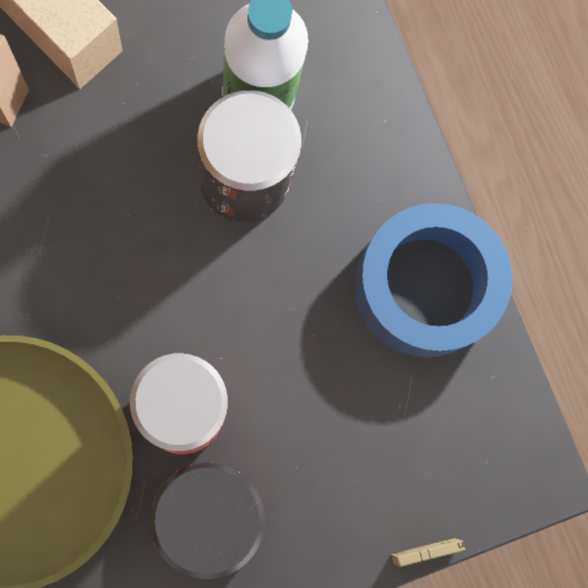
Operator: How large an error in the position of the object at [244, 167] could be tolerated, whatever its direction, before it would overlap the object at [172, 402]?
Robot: About 12.3cm.
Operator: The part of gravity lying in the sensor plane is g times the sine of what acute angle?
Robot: About 10°.
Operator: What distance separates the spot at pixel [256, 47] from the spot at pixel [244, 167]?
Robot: About 8.3cm.
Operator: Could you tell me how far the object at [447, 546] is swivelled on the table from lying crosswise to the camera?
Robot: About 14°.
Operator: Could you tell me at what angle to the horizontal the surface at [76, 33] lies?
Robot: About 0°.
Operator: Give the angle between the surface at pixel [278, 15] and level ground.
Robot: About 0°.
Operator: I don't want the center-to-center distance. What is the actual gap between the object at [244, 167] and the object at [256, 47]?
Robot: About 0.6cm.
